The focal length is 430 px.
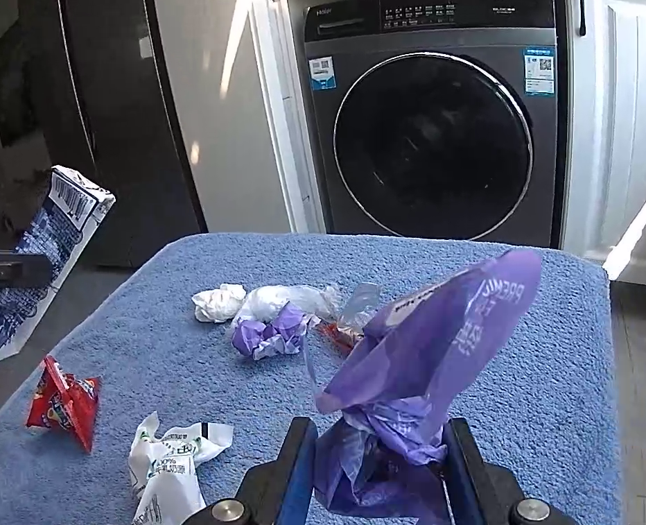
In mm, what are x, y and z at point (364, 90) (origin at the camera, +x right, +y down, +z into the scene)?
(87, -410, 955)

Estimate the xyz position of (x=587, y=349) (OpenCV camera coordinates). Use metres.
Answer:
(0.214, 0.066, 0.294)

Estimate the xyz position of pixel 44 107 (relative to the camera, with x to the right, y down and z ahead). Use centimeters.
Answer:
(-124.4, -72.4, 151.0)

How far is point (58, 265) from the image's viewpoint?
22.0 centimetres

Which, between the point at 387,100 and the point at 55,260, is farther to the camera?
the point at 387,100

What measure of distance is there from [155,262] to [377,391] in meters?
0.58

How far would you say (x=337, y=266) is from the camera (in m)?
0.48

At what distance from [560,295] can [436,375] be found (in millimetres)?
330

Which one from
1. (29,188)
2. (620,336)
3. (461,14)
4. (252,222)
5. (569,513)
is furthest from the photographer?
(29,188)

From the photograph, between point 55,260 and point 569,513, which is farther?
point 55,260

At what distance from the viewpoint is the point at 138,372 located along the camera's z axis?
389 mm

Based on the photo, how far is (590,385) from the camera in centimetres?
26.2

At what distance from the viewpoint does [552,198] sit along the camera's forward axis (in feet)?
2.92

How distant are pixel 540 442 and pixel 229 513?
0.784 ft

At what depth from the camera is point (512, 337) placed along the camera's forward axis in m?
0.33

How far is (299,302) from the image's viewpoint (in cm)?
40.6

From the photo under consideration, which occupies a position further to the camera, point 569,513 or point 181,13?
point 181,13

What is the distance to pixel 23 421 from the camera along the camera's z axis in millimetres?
352

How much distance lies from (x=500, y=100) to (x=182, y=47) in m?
0.83

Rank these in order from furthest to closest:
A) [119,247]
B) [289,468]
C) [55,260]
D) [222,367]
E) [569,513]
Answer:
[119,247] > [222,367] > [55,260] > [569,513] > [289,468]

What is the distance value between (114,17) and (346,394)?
5.008 feet

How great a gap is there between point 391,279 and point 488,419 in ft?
0.66

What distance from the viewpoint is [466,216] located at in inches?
39.08
